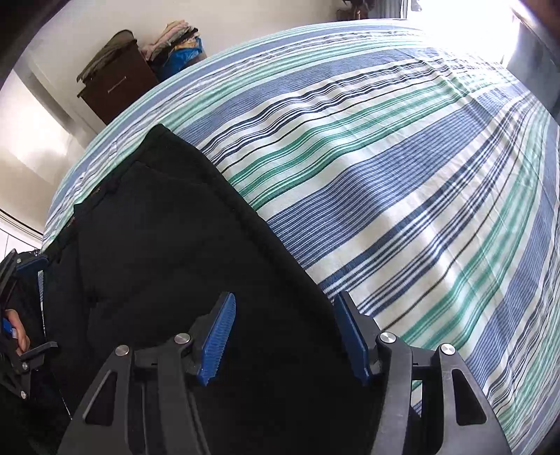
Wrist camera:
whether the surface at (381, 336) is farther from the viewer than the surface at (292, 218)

No

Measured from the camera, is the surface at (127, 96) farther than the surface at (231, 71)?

Yes

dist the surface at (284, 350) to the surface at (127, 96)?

Best guess: 1355mm.

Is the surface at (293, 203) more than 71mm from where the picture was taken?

Yes

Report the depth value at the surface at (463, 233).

Somewhere near 136mm.

